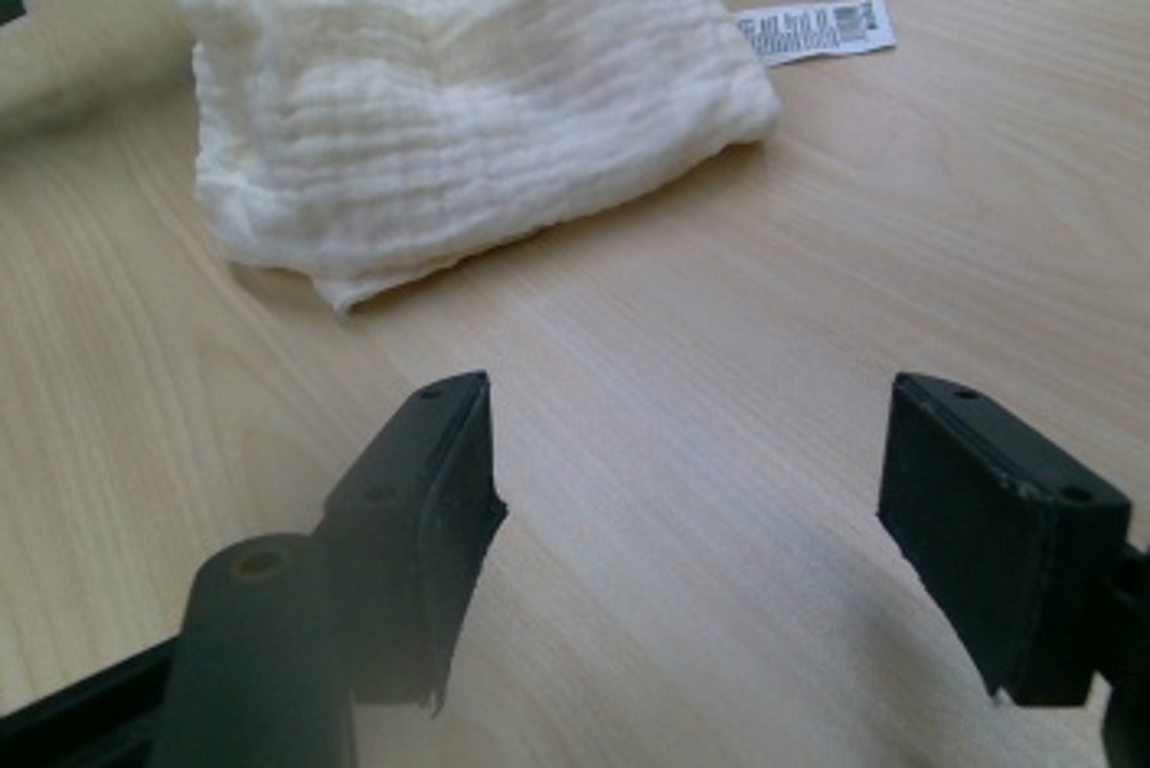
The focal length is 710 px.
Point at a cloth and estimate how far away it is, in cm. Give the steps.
Location: (459, 119)
Endpoints: (200, 150), (717, 150)
Size in the image = 717 − 200 = 517 px
Physical size ≈ 15.2 cm
Distance = focal length × physical size / size in the image = 710 × 15.2 / 517 = 20.9 cm
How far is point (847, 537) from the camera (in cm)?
13.1
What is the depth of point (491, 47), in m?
0.20
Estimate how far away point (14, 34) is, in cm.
39.3
